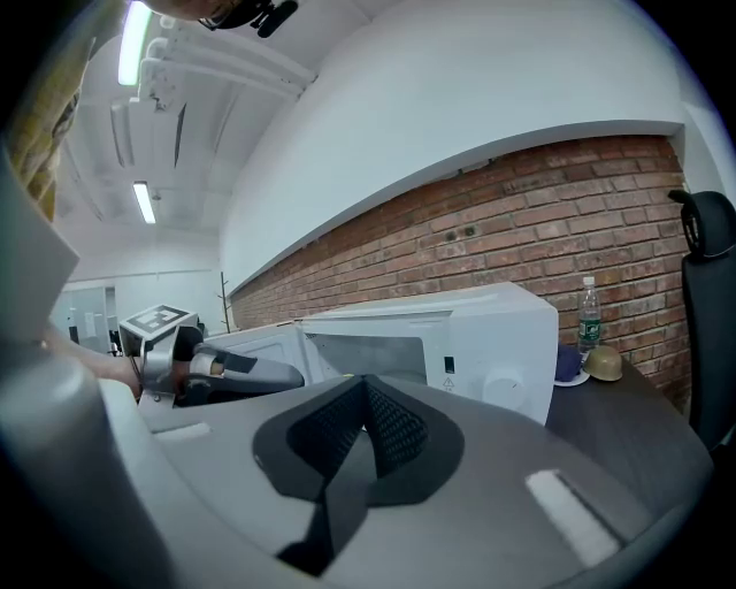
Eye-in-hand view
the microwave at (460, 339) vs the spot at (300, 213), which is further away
The spot at (300, 213)
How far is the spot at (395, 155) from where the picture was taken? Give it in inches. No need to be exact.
22 in
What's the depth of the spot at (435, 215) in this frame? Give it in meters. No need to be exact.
0.64 m
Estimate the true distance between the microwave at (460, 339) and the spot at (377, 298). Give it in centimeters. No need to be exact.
70 cm
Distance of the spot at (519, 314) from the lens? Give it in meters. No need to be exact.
0.11 m
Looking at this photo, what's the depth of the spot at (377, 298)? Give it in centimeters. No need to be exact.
85 cm
